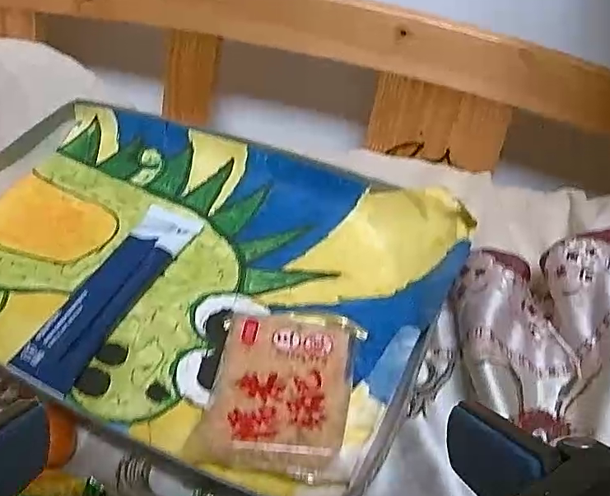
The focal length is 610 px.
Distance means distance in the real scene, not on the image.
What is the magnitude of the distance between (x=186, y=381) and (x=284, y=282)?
10.2cm

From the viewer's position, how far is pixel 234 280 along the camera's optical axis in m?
0.41

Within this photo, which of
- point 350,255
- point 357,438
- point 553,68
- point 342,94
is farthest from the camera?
point 342,94

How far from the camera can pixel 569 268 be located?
0.36 m

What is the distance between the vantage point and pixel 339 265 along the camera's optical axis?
1.406 feet

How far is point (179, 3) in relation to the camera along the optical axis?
505mm

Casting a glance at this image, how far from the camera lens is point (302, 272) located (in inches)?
16.59

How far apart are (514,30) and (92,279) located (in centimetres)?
42.8

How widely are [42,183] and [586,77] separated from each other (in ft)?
1.53

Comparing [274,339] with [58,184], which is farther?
[58,184]

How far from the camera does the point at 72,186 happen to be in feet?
1.57

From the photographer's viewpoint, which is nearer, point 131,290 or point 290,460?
point 290,460

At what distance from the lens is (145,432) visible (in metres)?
0.32

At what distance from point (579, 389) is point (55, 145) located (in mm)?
454

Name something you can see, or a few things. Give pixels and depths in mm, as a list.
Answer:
- cracker pack (283,390): 324 mm

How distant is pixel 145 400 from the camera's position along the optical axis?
336 millimetres

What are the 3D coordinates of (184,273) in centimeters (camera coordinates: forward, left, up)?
(41.4, 8.1, -1.7)

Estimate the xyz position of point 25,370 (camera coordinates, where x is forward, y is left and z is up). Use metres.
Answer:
(0.333, 0.164, -0.072)
